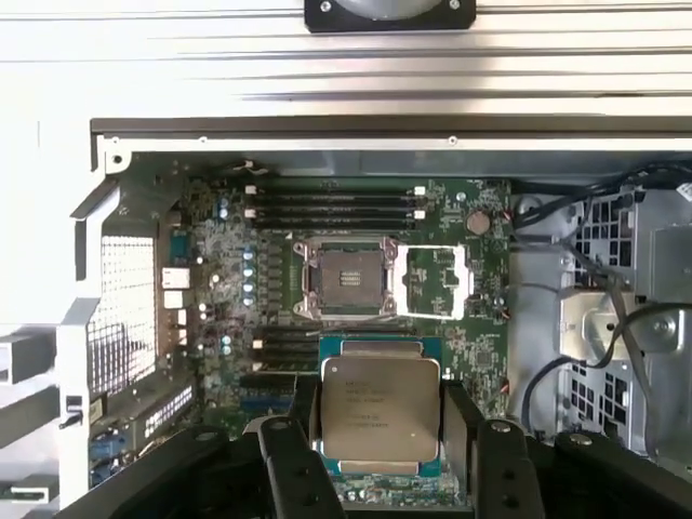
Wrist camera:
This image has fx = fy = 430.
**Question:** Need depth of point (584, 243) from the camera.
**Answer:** 37.8 centimeters, roughly.

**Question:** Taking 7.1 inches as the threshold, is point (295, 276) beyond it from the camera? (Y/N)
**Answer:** Y

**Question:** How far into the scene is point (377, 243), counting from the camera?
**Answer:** The camera is 38.8 centimeters from point (377, 243).

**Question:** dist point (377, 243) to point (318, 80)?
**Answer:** 16.5 centimeters

